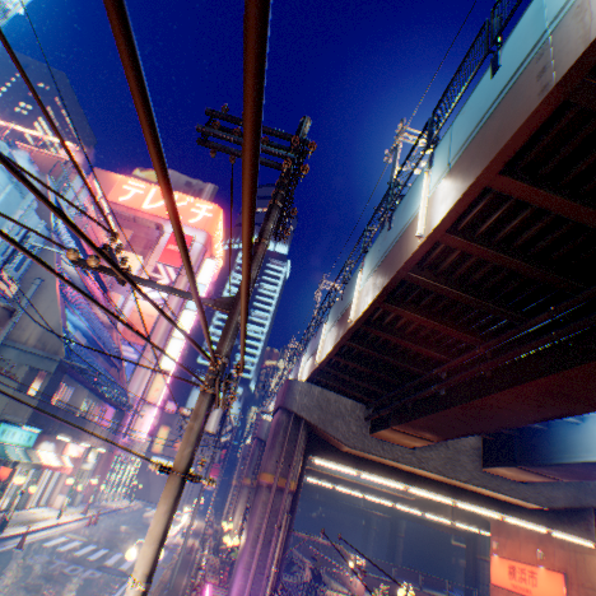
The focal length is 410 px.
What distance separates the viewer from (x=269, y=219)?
6034 mm

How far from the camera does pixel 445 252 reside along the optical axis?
904 cm

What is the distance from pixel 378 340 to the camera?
14050 mm

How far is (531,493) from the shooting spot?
64.4ft

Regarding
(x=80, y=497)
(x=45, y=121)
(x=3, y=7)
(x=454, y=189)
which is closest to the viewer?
(x=454, y=189)

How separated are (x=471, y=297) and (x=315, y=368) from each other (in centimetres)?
945

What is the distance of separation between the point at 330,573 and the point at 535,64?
39.6 meters

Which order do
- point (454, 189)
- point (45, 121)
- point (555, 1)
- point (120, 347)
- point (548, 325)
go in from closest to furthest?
1. point (555, 1)
2. point (454, 189)
3. point (548, 325)
4. point (120, 347)
5. point (45, 121)

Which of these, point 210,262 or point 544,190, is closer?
point 544,190

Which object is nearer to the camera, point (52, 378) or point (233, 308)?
point (233, 308)

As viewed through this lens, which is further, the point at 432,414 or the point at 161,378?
the point at 161,378

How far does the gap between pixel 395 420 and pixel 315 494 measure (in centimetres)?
6763

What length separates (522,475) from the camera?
1889 cm

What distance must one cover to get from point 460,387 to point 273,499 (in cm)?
995

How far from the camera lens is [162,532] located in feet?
14.2

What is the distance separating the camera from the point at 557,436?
15.6 metres

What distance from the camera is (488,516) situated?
3293cm

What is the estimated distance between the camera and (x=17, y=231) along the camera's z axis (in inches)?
680

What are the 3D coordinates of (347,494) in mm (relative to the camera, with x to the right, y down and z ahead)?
(6097, 24325, 53470)

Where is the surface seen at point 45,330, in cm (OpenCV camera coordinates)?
(-1234, 150, 1993)

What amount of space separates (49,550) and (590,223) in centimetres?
2351

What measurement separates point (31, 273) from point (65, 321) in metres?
3.04

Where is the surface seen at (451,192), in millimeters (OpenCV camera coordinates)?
(2834, -1968, 7428)
